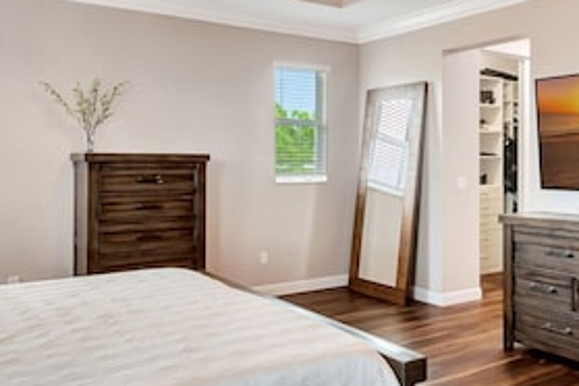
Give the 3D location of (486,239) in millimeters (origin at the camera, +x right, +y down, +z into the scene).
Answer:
(2301, 534, 7022)

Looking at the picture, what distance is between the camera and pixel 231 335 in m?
2.33

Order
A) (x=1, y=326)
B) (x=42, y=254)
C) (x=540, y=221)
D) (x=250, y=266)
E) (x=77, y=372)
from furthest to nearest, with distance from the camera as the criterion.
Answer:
(x=250, y=266) > (x=42, y=254) > (x=540, y=221) > (x=1, y=326) > (x=77, y=372)

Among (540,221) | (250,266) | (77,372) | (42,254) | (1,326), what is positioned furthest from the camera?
(250,266)

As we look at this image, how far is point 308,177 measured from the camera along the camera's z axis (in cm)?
641

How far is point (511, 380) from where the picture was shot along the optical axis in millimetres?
3753

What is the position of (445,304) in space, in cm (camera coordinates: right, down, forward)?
(145, 101, 566)

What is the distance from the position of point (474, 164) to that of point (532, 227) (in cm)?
186

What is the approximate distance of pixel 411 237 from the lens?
5.76 m

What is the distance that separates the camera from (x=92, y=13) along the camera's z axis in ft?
17.2

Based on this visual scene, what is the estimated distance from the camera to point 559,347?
3981mm

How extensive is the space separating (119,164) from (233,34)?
176cm

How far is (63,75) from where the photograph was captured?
517 cm

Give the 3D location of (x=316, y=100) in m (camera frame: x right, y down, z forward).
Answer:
(0.31, -0.97, 6.44)

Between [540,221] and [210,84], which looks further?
[210,84]

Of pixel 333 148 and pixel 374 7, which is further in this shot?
pixel 333 148

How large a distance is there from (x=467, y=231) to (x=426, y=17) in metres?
2.06

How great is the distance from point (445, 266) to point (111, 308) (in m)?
3.63

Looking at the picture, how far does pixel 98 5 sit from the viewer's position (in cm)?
526

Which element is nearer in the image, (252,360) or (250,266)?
(252,360)

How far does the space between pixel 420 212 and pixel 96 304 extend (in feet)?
11.9

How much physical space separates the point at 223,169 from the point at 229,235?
24.7 inches

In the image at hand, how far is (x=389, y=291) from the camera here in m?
5.88
